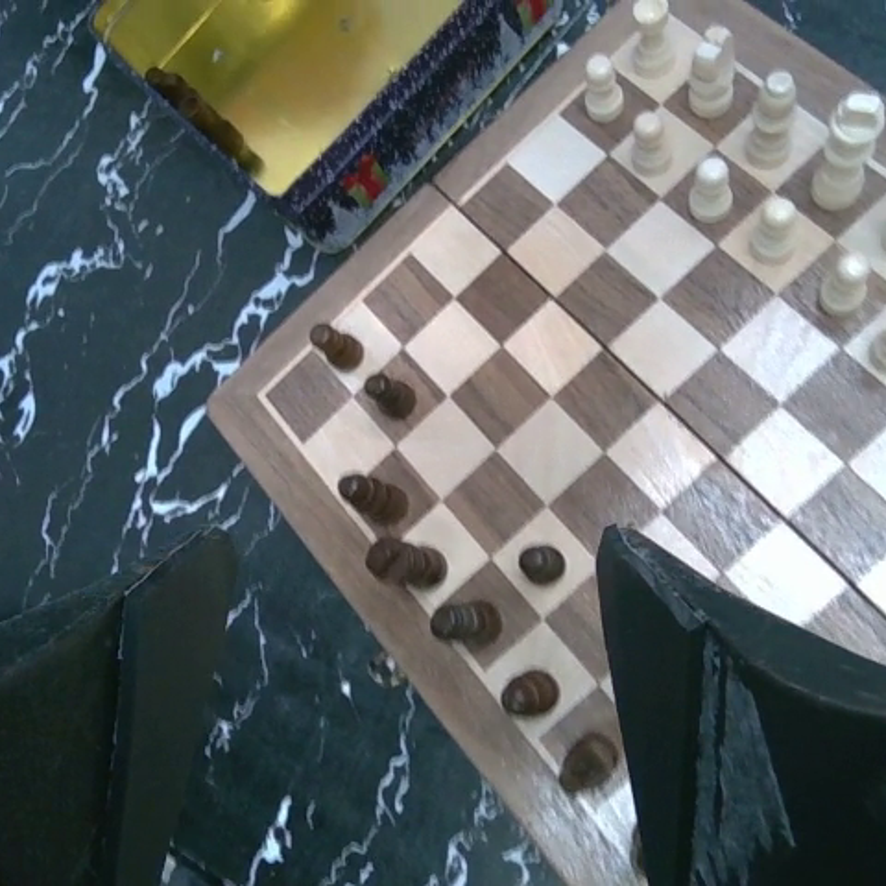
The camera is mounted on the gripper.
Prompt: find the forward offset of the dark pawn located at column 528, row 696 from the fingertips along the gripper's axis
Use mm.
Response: 23mm

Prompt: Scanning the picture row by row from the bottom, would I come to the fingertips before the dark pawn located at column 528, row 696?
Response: no

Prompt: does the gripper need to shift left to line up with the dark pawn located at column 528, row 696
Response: no

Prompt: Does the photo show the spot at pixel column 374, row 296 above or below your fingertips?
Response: above

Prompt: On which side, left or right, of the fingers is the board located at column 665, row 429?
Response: right

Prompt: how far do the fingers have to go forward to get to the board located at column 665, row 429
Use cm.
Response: 11.5cm

